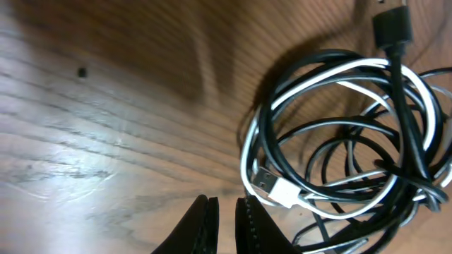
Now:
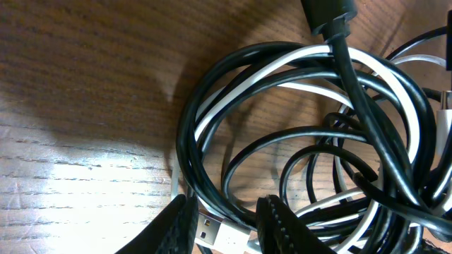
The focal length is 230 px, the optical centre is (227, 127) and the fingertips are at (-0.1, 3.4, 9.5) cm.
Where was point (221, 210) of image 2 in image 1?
[280, 168]
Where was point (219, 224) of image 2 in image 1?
[276, 178]
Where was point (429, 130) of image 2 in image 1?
[439, 131]
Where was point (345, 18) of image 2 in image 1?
[404, 43]
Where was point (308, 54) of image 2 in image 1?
[371, 63]
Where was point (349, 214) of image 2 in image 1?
[372, 185]
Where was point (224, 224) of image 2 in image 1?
[281, 178]
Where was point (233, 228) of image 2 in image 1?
[289, 182]
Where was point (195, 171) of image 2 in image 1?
[269, 130]
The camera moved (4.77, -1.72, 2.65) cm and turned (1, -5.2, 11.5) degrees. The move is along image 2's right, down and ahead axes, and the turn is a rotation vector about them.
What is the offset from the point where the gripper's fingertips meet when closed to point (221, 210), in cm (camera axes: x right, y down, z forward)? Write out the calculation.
In image 1: (280, 168)
Lens distortion: small
Corrected for the turn = (280, 168) rotated by (-1, 5.2, -11.5) degrees = (310, 159)
Shift in x = 310 - 221 = 89 px
Pixels from centre = 310 - 227 = 83 px
Depth = (focal length * move right - pixels from centre * move ahead) / shift = (230 * 4.77 - 83 * 2.65) / 89 = (1097.1 - 219.95) / 89 = 877.15 / 89 = 9.9 cm
Right of the camera = (x - centre x) * depth / focal length = (221 - 227) * 9.9 / 230 = -0.3 cm
Down from the camera = (y - centre y) * depth / focal length = (210 - 127) * 9.9 / 230 = 3.6 cm
Offset = (right, down, depth) - fingertips = (-0.3, 3.6, 9.9) - (-0.1, 3.4, 9.5) = (-0.2, 0.2, 0.4) cm
Between the fingers? yes
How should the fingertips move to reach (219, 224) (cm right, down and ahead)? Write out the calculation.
In image 1: (276, 178)
Lens distortion: small
Corrected for the turn = (276, 178) rotated by (-1, 5.2, -11.5) degrees = (308, 170)
Shift in x = 308 - 219 = 89 px
Pixels from centre = 308 - 227 = 81 px
Depth = (focal length * move right - pixels from centre * move ahead) / shift = (230 * 4.77 - 81 * 2.65) / 89 = (1097.1 - 214.65) / 89 = 882.45 / 89 = 9.9 cm
Right of the camera = (x - centre x) * depth / focal length = (219 - 227) * 9.9 / 230 = -0.3 cm
Down from the camera = (y - centre y) * depth / focal length = (224 - 127) * 9.9 / 230 = 4.2 cm
Offset = (right, down, depth) - fingertips = (-0.3, 4.2, 9.9) - (-0.1, 3.4, 9.5) = (-0.2, 0.8, 0.4) cm
Between the fingers? yes
